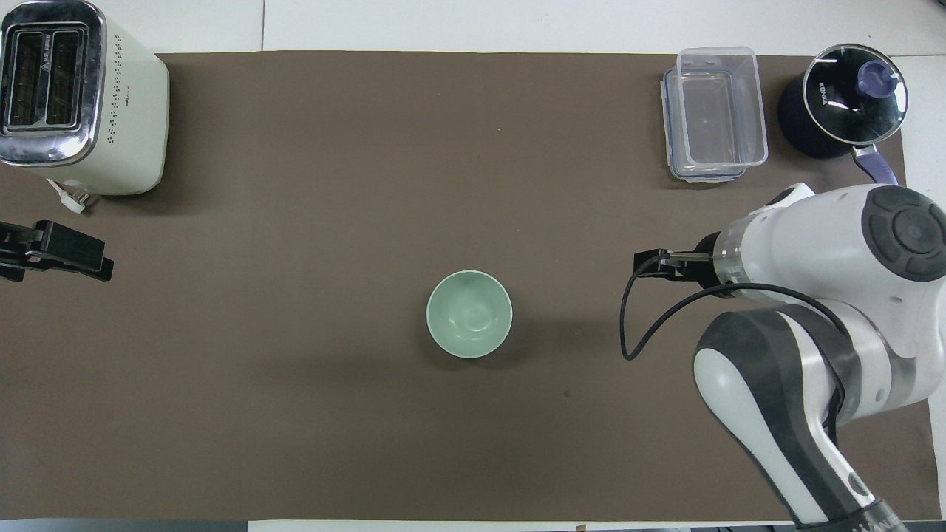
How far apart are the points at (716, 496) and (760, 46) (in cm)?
77.6
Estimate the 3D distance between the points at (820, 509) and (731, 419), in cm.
7.5
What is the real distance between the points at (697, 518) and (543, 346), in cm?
36.5
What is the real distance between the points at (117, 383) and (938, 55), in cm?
152.8
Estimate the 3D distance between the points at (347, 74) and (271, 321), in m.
0.45
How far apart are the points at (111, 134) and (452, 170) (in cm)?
51.2
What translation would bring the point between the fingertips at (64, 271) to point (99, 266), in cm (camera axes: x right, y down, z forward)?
7.1, -0.5, -4.9
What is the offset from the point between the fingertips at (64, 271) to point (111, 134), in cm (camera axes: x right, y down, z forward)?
-12.1, -19.7, 23.5
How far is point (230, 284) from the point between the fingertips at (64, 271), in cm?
34.8
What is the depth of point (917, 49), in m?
0.90
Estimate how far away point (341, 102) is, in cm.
89.0
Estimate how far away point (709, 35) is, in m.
0.91
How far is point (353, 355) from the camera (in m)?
0.84
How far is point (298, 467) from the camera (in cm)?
82.0
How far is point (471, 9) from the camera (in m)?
0.92
